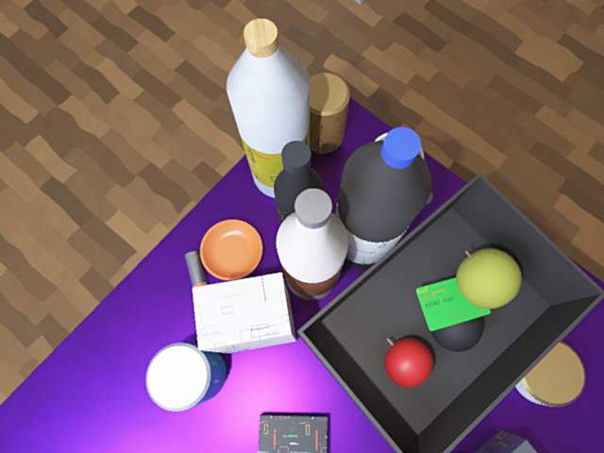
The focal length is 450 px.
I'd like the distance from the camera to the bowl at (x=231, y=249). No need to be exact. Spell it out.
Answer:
sixty-seven centimetres
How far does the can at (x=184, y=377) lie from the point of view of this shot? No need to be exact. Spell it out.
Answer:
fifty-two centimetres
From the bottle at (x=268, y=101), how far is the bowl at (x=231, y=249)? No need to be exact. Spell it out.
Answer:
twenty-seven centimetres
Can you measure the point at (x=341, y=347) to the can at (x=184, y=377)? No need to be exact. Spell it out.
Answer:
twenty-two centimetres
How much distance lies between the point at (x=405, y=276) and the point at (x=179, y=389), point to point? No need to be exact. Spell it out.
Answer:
thirty-four centimetres
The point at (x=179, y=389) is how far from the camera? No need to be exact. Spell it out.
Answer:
fifty-one centimetres
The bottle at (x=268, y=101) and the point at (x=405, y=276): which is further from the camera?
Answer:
the point at (x=405, y=276)
